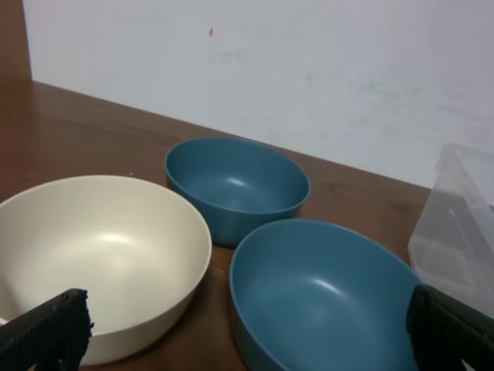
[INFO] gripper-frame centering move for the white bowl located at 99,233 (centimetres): 13.8 to the left and 11.1 down
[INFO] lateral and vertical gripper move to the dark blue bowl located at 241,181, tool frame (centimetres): 0.1 to the left and 12.7 down
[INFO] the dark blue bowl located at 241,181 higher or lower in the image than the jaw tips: higher
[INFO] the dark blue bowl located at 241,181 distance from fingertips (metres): 0.373
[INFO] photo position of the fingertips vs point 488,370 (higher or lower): higher
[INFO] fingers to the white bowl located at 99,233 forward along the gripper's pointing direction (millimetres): 198
